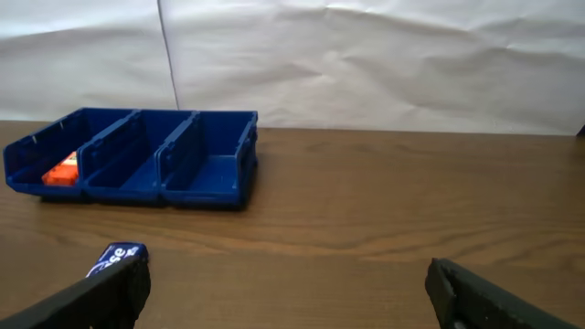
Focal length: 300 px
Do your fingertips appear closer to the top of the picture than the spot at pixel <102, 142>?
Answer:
No.
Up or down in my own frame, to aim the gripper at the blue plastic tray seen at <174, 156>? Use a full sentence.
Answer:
To aim directly at the blue plastic tray seen at <174, 156>, the end effector must shift, in its own frame, down.
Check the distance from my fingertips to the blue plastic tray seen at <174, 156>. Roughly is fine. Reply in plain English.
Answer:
Distance from the fingertips to the blue plastic tray seen at <174, 156>: 32 cm.
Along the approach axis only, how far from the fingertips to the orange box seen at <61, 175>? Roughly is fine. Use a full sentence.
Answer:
The approach depth from the fingertips to the orange box seen at <61, 175> is about 25 cm.
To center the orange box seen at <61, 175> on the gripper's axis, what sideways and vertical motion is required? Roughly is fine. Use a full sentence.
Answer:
The sideways and vertical offset from the gripper's axis to the orange box seen at <61, 175> is 30 cm left and 12 cm down.
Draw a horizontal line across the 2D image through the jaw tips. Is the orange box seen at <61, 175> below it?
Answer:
No.
